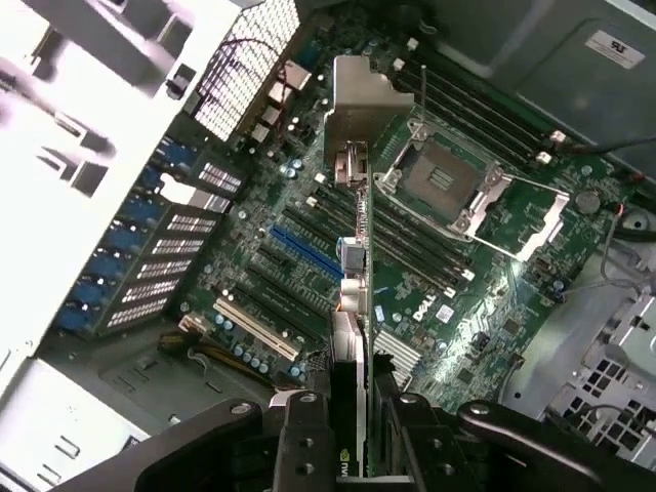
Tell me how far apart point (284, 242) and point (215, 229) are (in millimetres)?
65

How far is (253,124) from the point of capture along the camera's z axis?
34.3 cm

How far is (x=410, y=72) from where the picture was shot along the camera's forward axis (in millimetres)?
346

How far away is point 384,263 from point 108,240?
215 mm

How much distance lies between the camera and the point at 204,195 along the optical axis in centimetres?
29.7

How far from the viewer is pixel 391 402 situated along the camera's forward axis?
4.29 inches

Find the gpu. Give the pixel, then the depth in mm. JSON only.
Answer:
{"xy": [352, 306], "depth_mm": 152}

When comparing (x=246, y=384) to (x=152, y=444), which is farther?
(x=246, y=384)

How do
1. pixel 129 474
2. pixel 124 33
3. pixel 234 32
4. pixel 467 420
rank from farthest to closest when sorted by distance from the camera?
1. pixel 124 33
2. pixel 234 32
3. pixel 467 420
4. pixel 129 474

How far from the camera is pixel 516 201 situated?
0.34m

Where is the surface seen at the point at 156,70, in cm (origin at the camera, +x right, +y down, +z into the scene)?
(-16.3, -17.3, 38.3)

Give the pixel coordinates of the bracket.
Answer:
(360, 98)

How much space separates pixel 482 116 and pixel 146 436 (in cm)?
34.2

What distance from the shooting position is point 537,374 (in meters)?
0.36

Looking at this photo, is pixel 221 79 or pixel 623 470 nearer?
pixel 623 470

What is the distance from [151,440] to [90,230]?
0.17 m

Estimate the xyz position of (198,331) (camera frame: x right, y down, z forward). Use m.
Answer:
(-0.104, 0.065, 0.325)

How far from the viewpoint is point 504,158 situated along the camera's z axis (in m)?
0.34

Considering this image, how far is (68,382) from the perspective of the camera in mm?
226
